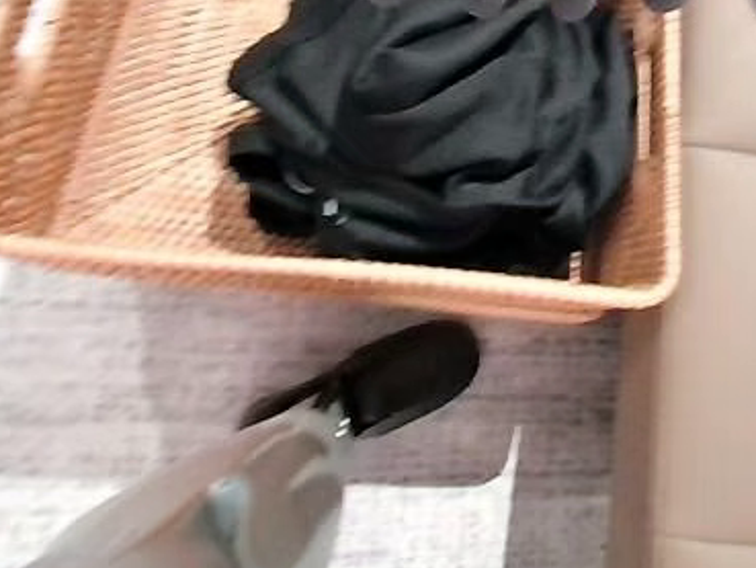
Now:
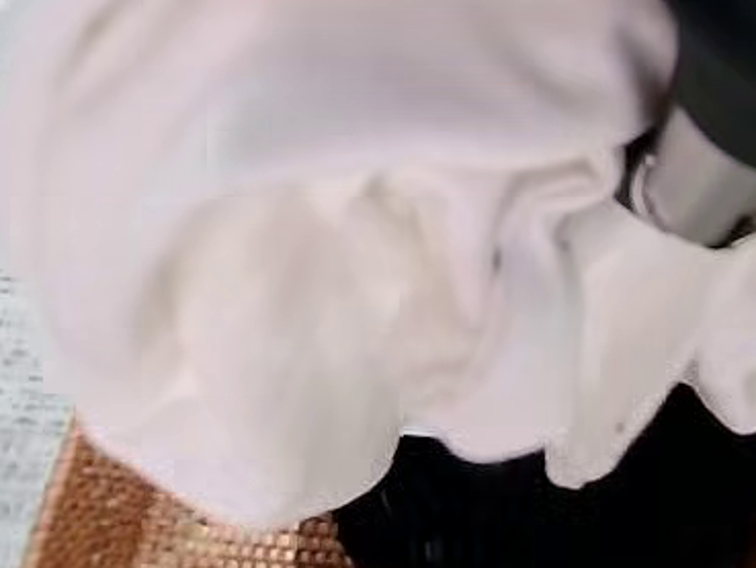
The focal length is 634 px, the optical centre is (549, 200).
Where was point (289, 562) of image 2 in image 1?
[208, 237]
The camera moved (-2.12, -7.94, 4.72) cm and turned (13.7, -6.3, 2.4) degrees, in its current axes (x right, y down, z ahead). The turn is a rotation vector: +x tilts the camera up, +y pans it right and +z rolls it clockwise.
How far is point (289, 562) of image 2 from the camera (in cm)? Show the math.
In image 1: (208, 237)
Lens distortion: small
Without the rotation = (208, 237) rotated by (-13.7, 6.3, -2.4) degrees = (285, 401)
Parallax in y = 401 - 562 = -161 px
Pixels from centre = 401 - 200 = 201 px
Depth = (focal length * move down - pixels from centre * move ahead) / parallax = (634 * (-7.94) - 201 * 4.72) / (-161) = (-5033.96 - 948.72) / (-161) = -5982.68 / (-161) = 37.2 cm
